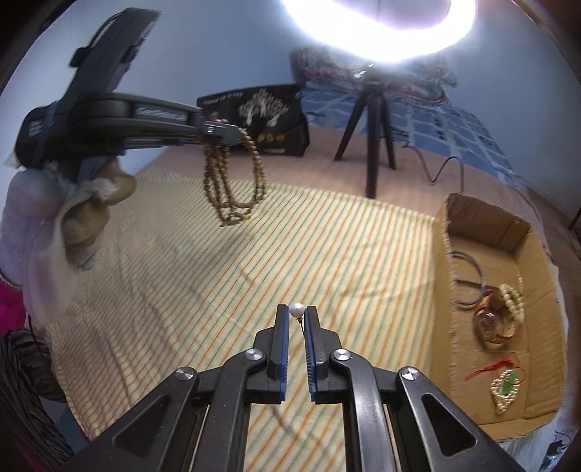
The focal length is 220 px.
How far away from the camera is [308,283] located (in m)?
0.233

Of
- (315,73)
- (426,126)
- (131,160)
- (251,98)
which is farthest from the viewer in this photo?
(315,73)

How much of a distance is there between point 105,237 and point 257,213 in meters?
0.311

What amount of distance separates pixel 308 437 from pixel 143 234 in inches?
14.19

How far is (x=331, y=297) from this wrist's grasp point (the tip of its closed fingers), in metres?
0.098

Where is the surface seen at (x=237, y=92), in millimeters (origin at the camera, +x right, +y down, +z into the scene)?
(-108, -314, 350)

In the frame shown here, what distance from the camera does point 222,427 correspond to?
0.132 ft

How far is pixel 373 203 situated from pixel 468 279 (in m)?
0.167

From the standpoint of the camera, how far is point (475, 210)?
0.213 metres

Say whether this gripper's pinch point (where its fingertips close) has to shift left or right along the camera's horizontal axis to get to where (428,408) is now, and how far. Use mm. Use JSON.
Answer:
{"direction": "right", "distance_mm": 41}

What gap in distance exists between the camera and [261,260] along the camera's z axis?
0.838 ft

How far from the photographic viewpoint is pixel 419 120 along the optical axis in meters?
0.609

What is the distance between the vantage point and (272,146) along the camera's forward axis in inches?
15.78

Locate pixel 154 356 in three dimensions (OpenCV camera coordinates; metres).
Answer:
(-0.150, 0.114, 0.190)

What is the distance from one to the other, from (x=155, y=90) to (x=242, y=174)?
415 millimetres

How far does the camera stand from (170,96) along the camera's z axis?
17.95 inches

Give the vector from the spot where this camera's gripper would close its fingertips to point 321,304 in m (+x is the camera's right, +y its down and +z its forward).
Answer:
(0.028, 0.015, 0.087)

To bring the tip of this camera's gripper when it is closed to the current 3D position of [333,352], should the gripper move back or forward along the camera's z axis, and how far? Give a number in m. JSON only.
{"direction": "back", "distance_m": 0.054}

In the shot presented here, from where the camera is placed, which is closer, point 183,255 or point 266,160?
point 183,255

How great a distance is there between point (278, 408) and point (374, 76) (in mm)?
404

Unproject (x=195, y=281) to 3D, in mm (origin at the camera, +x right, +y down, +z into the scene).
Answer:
(-114, 35, 245)

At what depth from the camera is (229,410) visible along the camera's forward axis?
1.83 inches

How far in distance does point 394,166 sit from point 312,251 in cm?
25.9

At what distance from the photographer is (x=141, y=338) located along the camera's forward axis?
20.3 centimetres

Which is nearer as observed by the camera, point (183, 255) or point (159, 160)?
point (183, 255)

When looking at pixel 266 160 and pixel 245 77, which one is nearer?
pixel 266 160

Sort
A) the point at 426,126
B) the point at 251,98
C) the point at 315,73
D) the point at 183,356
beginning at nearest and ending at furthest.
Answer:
the point at 183,356
the point at 251,98
the point at 426,126
the point at 315,73
